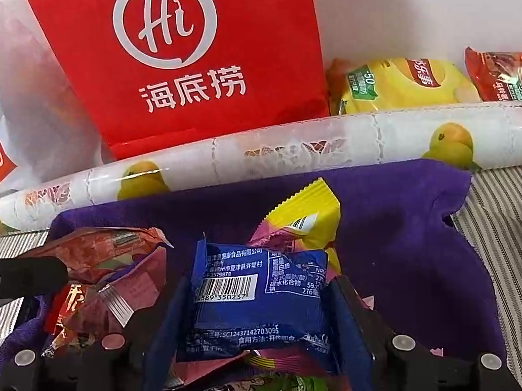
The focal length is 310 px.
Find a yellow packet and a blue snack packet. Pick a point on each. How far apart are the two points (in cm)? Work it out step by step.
Yellow packet: pixel (304, 221), depth: about 13.9 cm
Blue snack packet: pixel (253, 297), depth: about 10.4 cm
Difference in the image plane: about 3.3 cm
Depth difference = 13.9 - 10.4 = 3.5 cm
Total distance = sqrt(difference in the image plane^2 + depth difference^2) = sqrt(3.3^2 + 3.5^2) = 4.8 cm
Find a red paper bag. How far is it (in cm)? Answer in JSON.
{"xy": [171, 2], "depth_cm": 18.7}
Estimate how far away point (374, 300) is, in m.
0.17
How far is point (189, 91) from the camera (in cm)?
24.7
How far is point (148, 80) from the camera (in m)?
0.24
